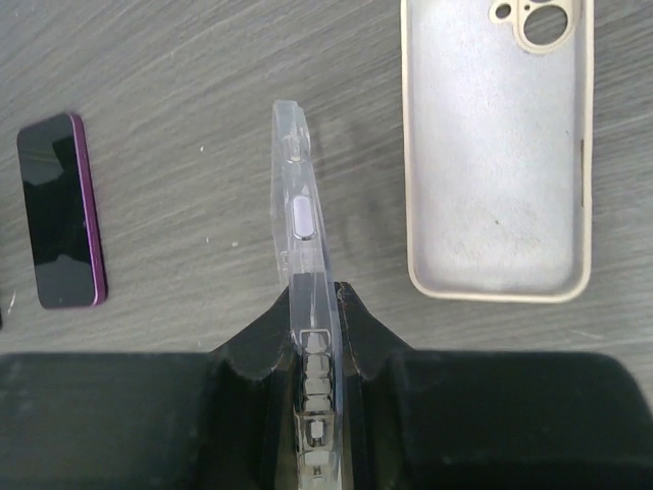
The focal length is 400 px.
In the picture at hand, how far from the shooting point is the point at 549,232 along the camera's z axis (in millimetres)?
173

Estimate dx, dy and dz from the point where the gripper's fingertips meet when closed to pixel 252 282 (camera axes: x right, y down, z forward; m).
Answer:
(-0.043, 0.005, 0.094)

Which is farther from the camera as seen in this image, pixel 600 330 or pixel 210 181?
pixel 210 181

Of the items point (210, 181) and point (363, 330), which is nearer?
point (363, 330)

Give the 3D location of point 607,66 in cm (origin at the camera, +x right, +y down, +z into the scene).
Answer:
(11.5, -7.3, 16.2)

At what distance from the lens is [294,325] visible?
3.90 inches

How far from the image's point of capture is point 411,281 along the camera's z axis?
0.20 meters

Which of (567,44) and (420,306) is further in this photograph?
(420,306)

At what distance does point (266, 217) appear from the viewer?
23.4 cm

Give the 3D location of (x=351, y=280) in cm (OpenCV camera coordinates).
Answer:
(1.3, 1.9, 21.7)

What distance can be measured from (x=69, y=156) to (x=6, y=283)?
14.9cm

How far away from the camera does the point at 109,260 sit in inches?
11.55

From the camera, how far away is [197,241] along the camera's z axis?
0.26 metres

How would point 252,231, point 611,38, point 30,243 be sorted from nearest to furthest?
point 611,38 → point 252,231 → point 30,243

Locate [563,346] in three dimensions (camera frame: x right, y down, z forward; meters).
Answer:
(0.106, 0.046, 0.178)

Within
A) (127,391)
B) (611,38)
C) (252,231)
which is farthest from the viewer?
(252,231)

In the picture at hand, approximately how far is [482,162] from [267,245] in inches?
4.92

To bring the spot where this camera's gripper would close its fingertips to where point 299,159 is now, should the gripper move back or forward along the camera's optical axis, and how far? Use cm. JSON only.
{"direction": "back", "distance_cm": 2.0}

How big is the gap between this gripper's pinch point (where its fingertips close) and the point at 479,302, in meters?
0.09

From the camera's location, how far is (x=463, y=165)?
0.18m

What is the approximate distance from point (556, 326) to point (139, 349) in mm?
267

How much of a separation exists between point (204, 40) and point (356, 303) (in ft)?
0.68

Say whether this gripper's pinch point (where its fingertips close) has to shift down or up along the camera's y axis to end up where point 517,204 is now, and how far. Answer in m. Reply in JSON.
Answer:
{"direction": "up", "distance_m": 0.036}

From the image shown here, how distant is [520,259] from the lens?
0.18 meters

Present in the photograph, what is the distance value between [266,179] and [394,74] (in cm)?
9.0

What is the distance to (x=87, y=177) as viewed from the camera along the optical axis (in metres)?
0.29

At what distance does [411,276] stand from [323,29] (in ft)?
0.45
